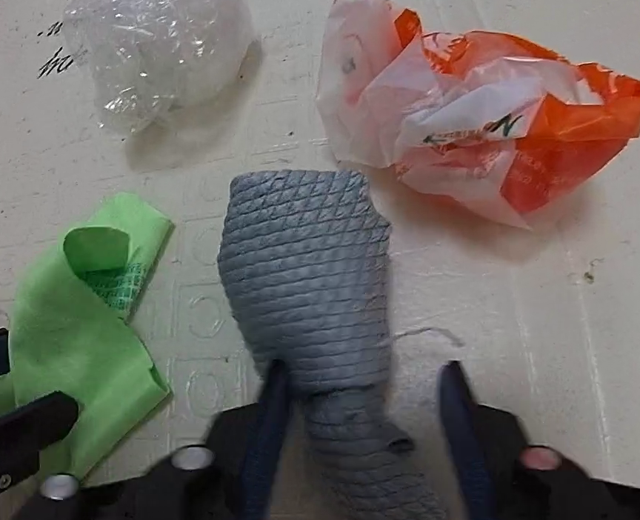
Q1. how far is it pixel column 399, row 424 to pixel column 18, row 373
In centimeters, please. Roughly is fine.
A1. 12

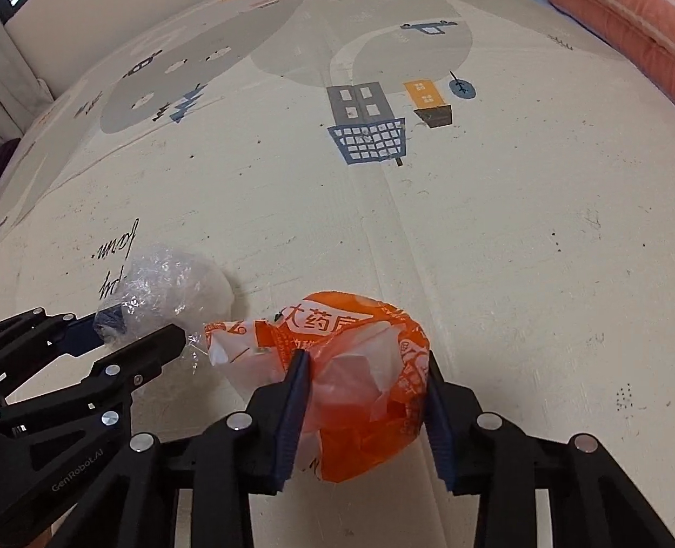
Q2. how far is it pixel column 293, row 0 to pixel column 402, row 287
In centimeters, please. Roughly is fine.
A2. 61

